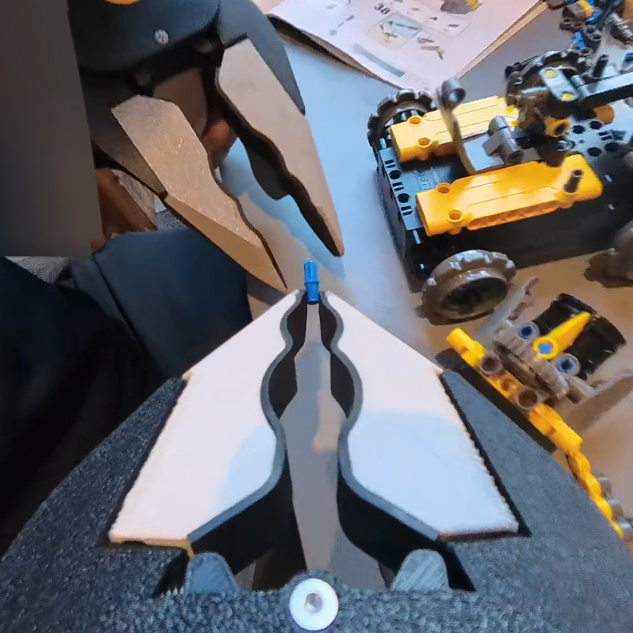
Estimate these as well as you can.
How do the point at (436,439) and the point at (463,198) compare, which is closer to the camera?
The point at (436,439)
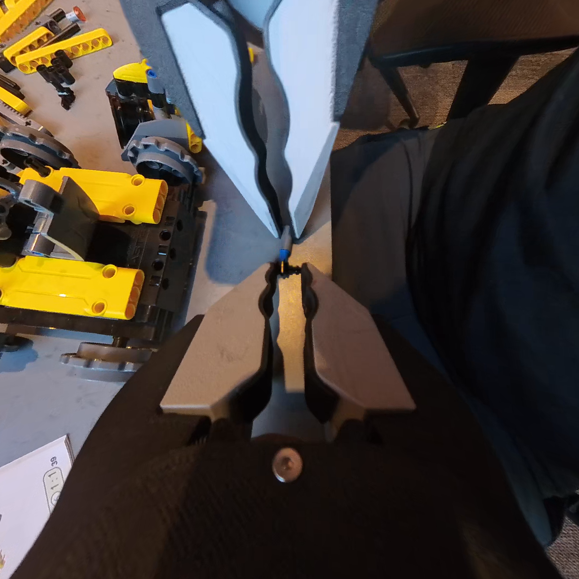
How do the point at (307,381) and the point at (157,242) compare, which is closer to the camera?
The point at (307,381)
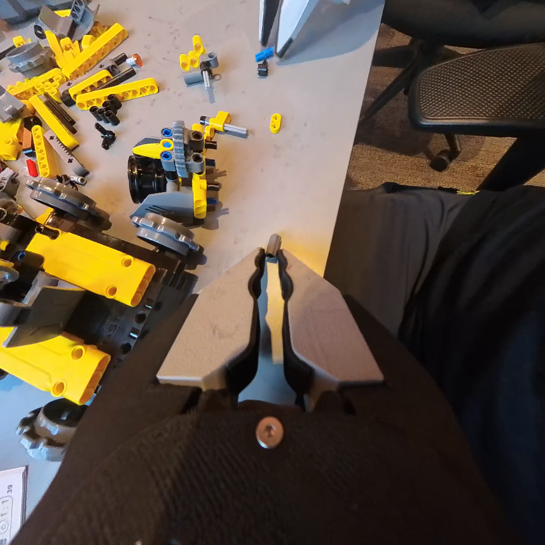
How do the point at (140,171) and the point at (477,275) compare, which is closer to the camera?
The point at (140,171)
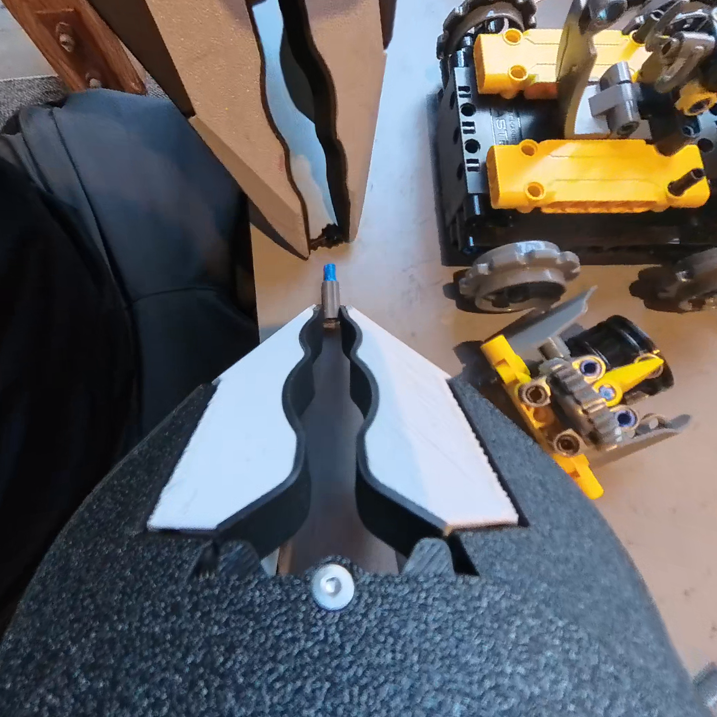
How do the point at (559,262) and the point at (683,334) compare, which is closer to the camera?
The point at (559,262)
